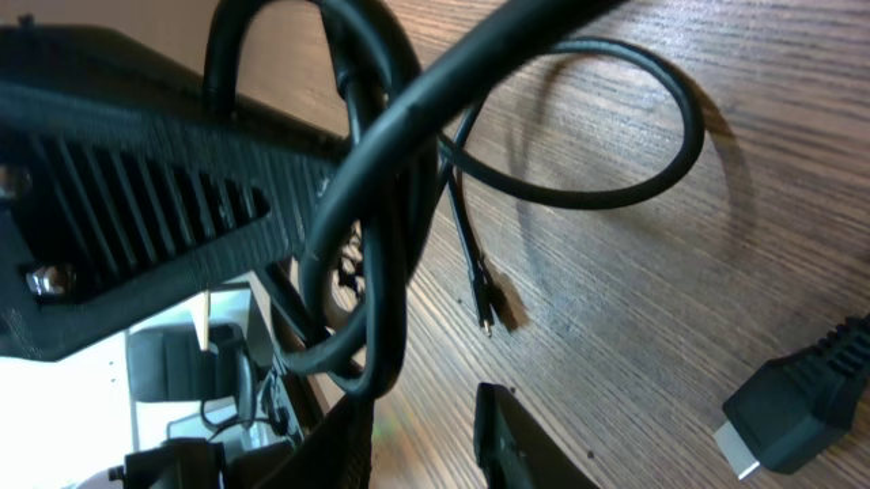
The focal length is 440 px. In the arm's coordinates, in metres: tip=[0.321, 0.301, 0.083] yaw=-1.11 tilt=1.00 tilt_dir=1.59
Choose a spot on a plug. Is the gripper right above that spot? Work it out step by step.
Plug: at (790, 409)
Going straight down, the gripper lands at: (659, 337)
Offset right in the picture ≈ 0.041 m
Offset up in the picture ≈ -0.007 m
Picture right, in the arm's axes = (cos(yaw), sin(yaw)) = (cos(-1.11), sin(-1.11)) = (0.445, -0.896)
Picture up, in the arm's axes = (-sin(yaw), cos(yaw)) = (0.896, 0.445)
Move = offset right × picture right + offset up × picture up = 0.041 × (0.445, -0.896) + (-0.007) × (0.896, 0.445) = (0.012, -0.040) m
New position = tip + move = (0.321, 0.301) + (0.012, -0.040) = (0.333, 0.261) m
Length of the move = √(0.012² + (-0.040)²) = 0.042 m
Lined up (within 0.02 m)? 0.042 ≥ 0.02, so no
